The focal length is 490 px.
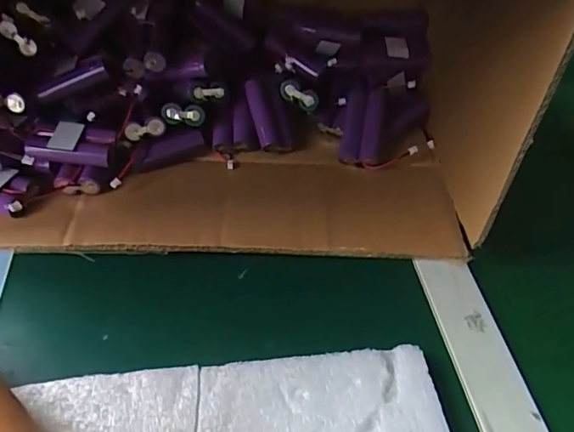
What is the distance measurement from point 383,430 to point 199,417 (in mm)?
104

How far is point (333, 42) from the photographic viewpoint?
1.540ft

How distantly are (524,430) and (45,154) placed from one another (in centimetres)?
38.5

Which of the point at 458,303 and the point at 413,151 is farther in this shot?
the point at 413,151

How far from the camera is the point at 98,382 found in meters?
0.294

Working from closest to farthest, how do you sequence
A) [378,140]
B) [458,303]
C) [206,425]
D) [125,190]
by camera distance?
[206,425]
[458,303]
[125,190]
[378,140]

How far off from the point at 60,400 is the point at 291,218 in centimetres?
23.2

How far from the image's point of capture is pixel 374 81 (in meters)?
0.474

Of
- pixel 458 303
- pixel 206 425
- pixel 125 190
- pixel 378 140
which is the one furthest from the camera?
pixel 378 140

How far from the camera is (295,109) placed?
44.9 centimetres

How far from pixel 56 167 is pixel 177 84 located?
0.398 feet

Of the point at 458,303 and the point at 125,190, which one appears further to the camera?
the point at 125,190

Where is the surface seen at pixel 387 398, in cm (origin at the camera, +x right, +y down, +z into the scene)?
(6.0, 10.8, 29.3)

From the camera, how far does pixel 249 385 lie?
0.296m

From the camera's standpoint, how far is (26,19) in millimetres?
409

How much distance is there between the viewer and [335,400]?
0.959ft

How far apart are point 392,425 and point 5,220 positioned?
314 mm

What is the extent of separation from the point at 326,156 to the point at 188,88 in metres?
0.135

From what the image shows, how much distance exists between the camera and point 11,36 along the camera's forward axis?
0.410m

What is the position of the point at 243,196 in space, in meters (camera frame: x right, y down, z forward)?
(-0.038, -0.017, 0.435)

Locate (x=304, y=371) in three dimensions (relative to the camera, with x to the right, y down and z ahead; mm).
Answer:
(11, 96, 304)

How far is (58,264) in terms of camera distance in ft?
1.197

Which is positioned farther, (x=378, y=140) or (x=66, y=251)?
(x=378, y=140)
